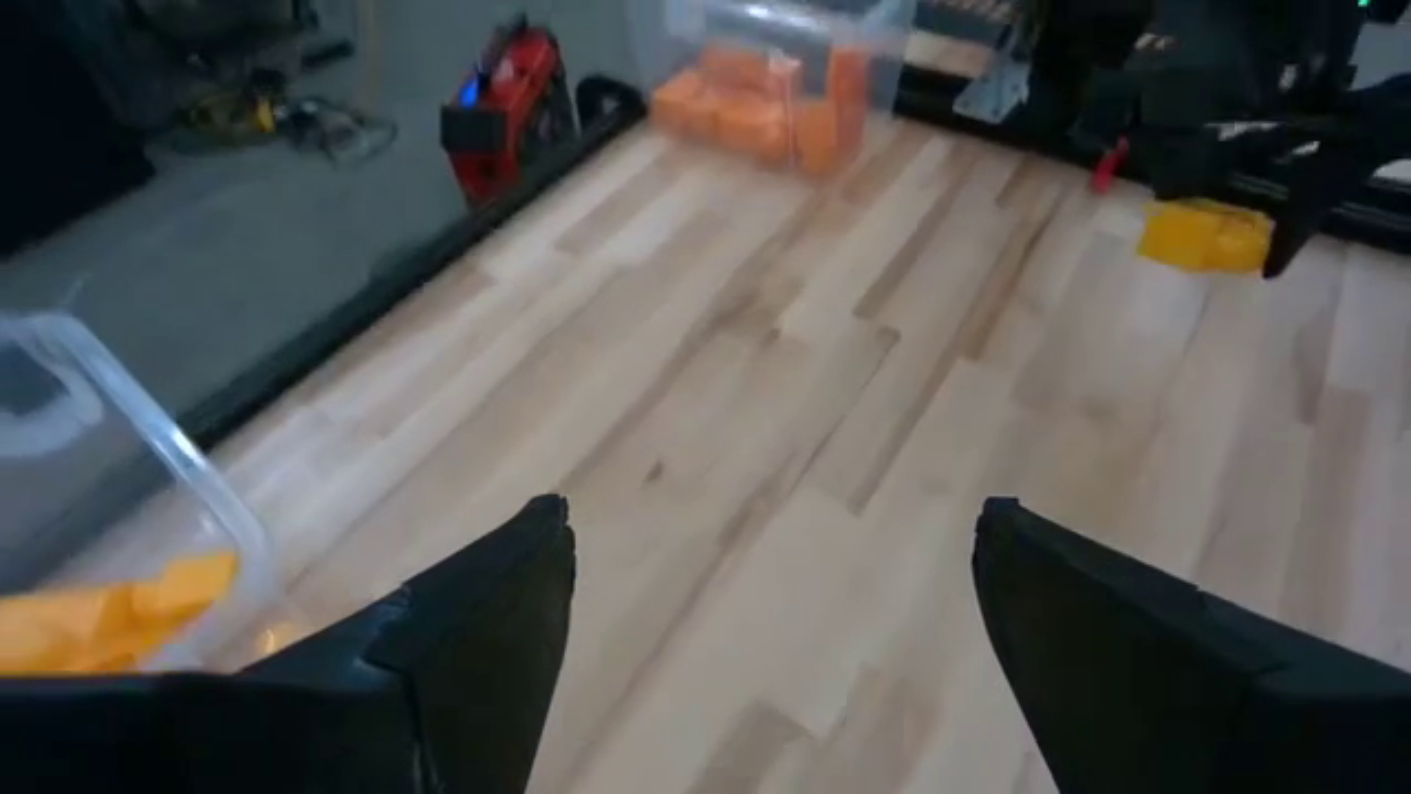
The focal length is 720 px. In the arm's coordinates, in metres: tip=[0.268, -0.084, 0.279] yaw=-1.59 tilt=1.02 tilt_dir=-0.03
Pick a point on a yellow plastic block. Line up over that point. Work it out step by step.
Yellow plastic block: pixel (199, 576)
Spot straight below the gripper: below the image
Error right in the image ~ -0.299 m
Error up in the image ~ 0.120 m
Image right, in the arm's axes = (cos(yaw), sin(yaw)) = (cos(-1.59), sin(-1.59)) = (-0.019, -1.000)
Image up, in the arm's axes = (-sin(yaw), cos(yaw)) = (1.000, -0.019)
Move = error right * image right + error up * image up = -0.299 * (-0.019, -1.000) + 0.120 * (1.000, -0.019) = (0.126, 0.297) m
New position = tip + move = (0.268, -0.084) + (0.126, 0.297) = (0.394, 0.213) m
Distance to move = sqrt(0.126**2 + 0.297**2) = 0.323 m
Already lined up (within 0.02 m)? 0.323 >= 0.02, so no
